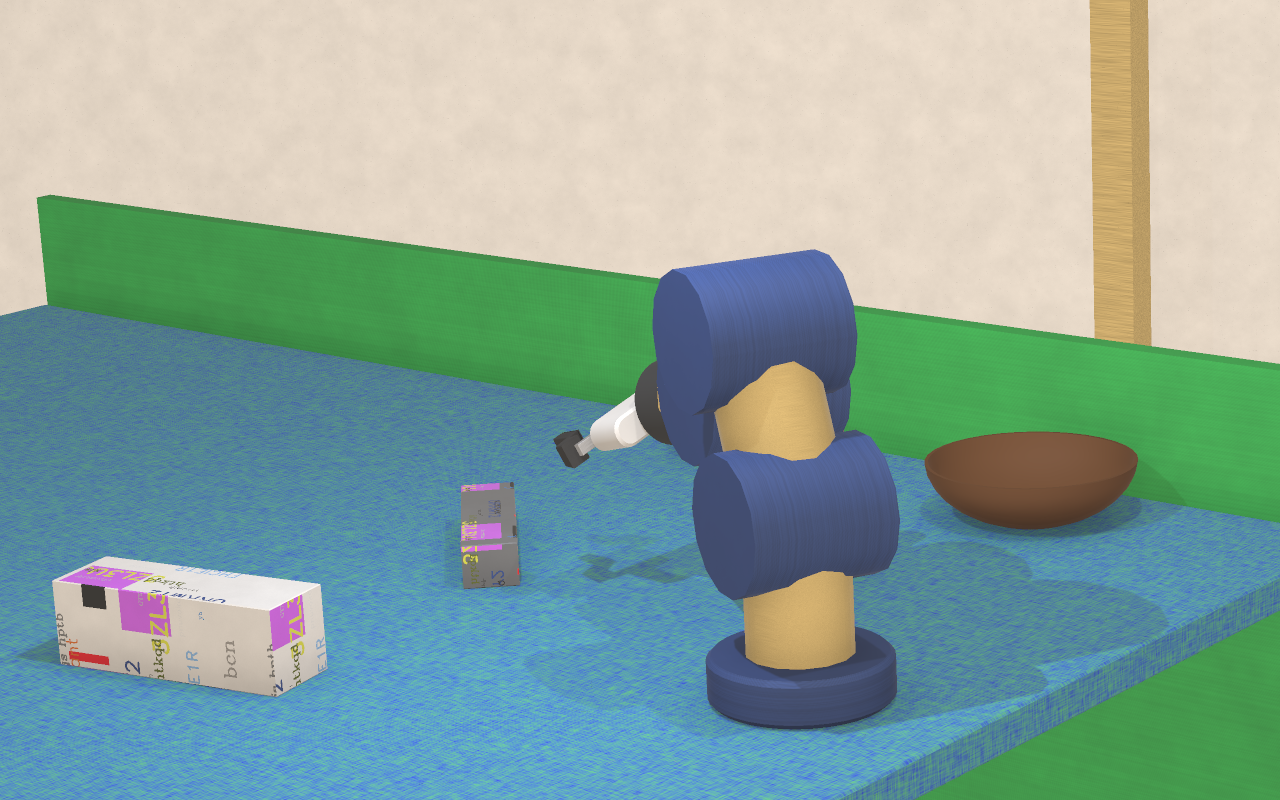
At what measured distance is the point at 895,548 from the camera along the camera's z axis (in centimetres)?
210.2

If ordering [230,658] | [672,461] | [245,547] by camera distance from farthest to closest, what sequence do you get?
[672,461] → [245,547] → [230,658]

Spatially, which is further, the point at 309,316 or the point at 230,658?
the point at 309,316

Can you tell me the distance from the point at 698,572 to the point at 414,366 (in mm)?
812

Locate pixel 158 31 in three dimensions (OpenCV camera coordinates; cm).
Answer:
(-81.7, -62.5, 514.1)

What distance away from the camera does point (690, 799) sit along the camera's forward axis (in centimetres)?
197.7

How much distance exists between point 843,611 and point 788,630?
4.2 centimetres

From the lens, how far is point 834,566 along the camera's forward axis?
2091 millimetres

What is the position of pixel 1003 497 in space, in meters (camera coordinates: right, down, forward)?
(0.295, 0.079, 2.462)

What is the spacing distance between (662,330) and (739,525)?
16.3cm

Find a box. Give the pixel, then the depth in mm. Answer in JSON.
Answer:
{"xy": [191, 625], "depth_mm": 2231}

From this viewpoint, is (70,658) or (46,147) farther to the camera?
(46,147)

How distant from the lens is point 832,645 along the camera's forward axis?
210.8cm

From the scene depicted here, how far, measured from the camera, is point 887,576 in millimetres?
2411

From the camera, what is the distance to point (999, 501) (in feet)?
8.090

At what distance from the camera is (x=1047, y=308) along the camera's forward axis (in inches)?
193.56

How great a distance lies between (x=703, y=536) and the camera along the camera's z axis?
213.1 cm

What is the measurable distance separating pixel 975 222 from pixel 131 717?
2.918 meters
